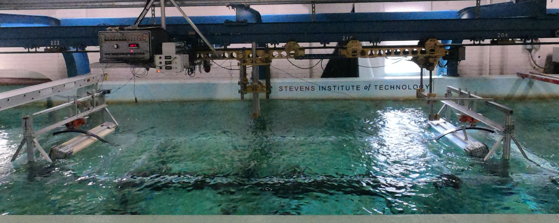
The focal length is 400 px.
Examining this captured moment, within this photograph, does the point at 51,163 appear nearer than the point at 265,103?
Yes

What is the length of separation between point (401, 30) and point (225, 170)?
119 inches

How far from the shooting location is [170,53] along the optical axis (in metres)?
5.08

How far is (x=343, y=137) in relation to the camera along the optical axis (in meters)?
6.27

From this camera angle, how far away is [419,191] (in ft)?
13.5

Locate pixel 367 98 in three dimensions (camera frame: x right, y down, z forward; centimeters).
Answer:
(221, -33, 991)

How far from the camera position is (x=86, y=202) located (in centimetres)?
397

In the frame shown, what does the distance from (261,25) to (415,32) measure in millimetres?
2122

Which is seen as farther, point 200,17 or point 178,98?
point 178,98

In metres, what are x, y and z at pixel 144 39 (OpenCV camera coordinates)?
(-1.67, -0.89, 4.90)

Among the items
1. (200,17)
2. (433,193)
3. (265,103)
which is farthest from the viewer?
(265,103)

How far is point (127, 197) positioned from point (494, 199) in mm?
3666

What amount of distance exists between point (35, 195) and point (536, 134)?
6.91 metres

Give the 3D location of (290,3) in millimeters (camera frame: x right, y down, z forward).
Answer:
(157, -1608, 5914)

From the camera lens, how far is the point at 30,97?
4914 millimetres

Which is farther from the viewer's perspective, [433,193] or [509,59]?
[509,59]

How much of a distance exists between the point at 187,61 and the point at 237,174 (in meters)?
1.70

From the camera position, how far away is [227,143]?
19.8ft

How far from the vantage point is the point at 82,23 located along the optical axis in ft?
26.2

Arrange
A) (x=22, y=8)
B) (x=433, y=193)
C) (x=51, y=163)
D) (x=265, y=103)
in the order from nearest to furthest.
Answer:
(x=433, y=193) → (x=51, y=163) → (x=22, y=8) → (x=265, y=103)

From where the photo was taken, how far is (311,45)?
36.7ft

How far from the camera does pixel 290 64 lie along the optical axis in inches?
435

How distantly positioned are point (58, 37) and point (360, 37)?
428cm
